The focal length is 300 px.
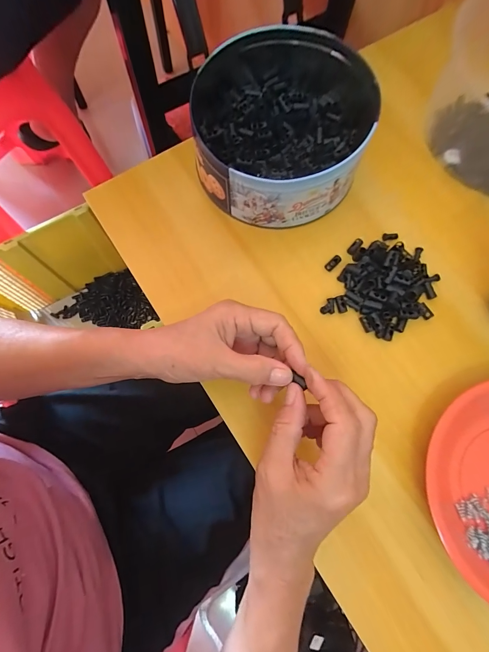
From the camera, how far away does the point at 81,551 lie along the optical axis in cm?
30.2

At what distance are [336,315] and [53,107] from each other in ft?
2.242

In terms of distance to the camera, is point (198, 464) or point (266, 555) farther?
point (198, 464)

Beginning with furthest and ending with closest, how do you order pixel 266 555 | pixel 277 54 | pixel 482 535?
1. pixel 277 54
2. pixel 482 535
3. pixel 266 555

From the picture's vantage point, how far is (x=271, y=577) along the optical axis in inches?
7.93

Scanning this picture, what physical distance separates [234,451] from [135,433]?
0.139 meters

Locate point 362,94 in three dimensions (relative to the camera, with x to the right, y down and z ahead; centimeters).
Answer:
(12.5, -24.6, 33.5)

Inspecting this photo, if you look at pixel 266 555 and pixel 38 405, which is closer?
pixel 266 555

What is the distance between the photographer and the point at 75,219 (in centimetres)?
66.5

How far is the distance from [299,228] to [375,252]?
8.6 cm

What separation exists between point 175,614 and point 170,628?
0.045 feet

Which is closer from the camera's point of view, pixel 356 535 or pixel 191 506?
pixel 356 535

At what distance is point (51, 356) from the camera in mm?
257

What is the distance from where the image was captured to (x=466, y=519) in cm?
27.1

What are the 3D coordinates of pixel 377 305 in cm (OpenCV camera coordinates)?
(13.4, -2.0, 31.2)

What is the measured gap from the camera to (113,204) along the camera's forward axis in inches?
14.80

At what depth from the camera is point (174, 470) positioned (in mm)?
403

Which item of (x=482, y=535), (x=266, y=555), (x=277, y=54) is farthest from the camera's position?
(x=277, y=54)

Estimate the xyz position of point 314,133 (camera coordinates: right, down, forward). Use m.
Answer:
(0.080, -0.222, 0.361)

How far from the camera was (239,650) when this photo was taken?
205 mm

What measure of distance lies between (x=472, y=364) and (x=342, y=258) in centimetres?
16.9

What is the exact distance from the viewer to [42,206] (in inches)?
37.35

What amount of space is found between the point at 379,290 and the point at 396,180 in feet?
0.462
